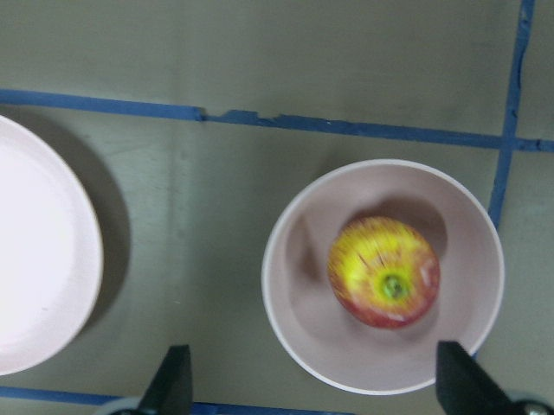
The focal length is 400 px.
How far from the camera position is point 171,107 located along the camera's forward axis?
11.66 inches

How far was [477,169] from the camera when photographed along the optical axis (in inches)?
12.07

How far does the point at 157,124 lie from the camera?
0.298m

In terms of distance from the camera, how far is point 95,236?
0.285 m

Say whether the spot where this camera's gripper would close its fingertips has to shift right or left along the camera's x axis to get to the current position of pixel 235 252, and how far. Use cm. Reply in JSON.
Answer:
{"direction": "left", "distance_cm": 4.8}

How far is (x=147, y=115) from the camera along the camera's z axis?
0.974 ft

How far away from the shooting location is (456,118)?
30.0cm

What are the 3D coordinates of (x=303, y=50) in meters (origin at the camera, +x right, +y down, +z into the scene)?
(0.016, -0.114, 0.291)

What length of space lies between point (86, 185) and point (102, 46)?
4.05 inches

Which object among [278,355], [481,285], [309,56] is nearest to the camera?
[481,285]

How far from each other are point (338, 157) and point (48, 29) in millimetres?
230

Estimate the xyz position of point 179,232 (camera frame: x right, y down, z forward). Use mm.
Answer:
(-79, 20, 311)

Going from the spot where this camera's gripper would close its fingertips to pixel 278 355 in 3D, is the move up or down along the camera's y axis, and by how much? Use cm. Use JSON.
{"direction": "down", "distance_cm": 6.5}

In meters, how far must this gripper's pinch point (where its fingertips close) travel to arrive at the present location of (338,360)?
0.134

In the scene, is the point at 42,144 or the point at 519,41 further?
the point at 519,41

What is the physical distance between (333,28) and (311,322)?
0.705 ft

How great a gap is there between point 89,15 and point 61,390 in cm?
29.7

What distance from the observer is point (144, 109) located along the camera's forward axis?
0.296 meters

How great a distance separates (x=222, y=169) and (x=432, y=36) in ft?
0.598

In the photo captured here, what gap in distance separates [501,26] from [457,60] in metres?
0.039

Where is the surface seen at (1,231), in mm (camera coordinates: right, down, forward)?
(-214, 19, 305)

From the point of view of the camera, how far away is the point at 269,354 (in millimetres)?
329

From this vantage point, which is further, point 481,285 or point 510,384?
point 510,384

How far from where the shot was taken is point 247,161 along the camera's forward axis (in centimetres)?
30.3

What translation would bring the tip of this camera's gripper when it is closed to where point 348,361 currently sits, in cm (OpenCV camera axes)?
(3.6, 5.1, 12.3)

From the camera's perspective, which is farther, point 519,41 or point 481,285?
point 519,41

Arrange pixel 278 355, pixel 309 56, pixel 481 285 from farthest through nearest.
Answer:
pixel 278 355, pixel 309 56, pixel 481 285
